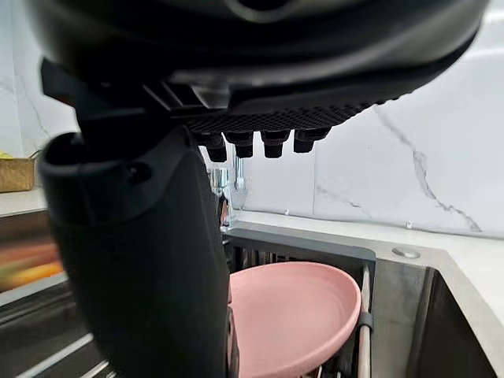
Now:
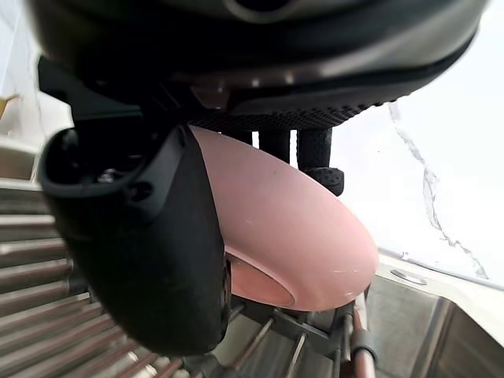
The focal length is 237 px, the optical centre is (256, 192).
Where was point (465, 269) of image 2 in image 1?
[460, 227]
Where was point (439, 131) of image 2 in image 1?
[421, 115]
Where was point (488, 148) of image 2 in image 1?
[466, 122]
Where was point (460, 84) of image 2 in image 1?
hidden
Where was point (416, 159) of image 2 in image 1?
[404, 143]
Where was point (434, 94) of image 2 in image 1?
hidden
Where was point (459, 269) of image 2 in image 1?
[455, 228]
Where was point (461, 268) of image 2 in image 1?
[457, 227]
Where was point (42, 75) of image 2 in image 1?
on the gripper
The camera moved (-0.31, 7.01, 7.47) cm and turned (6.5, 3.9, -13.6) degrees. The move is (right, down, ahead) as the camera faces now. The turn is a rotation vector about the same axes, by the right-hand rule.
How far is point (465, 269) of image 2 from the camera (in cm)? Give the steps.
Same point in image 1: (460, 227)
Lens distortion: small
Corrected for the turn = (460, 227) rotated by (-6.5, -3.9, 13.6) degrees = (423, 297)
Disparity in x = 423 - 465 = -42 px
Pixels from centre = 423 - 256 = 167 px
Depth = (focal length · move right - pixels from centre · move ahead) / disparity = (237 · (-0.31) - 167 · 7.47) / (-42) = (-73.47 - 1247.49) / (-42) = -1320.96 / (-42) = 31.5 cm
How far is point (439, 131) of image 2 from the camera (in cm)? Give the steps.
Same point in image 1: (421, 115)
Lens distortion: small
Corrected for the turn = (421, 115) rotated by (-6.5, -3.9, 13.6) degrees = (405, 182)
Disparity in y = 182 - 131 = 51 px
Pixels from centre = 182 - 192 = -10 px
Depth = (focal length · move down - pixels from centre · move ahead) / disparity = (237 · 7.01 - (-10) · 7.47) / 51 = (1661.37 - (-74.7)) / 51 = 1736.07 / 51 = 34.0 cm
